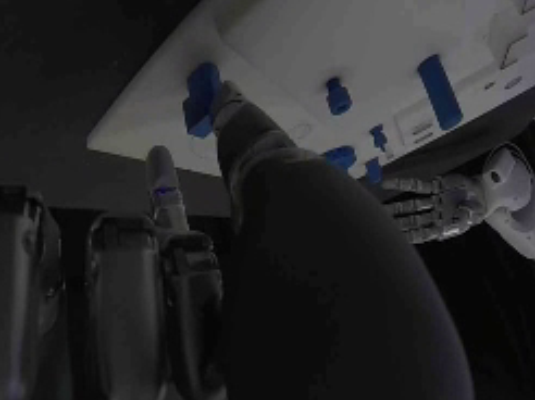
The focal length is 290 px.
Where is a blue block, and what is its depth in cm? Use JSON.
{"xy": [446, 111], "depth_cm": 14.9}
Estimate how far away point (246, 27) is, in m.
0.110
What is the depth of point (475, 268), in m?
0.909
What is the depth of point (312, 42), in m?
0.126
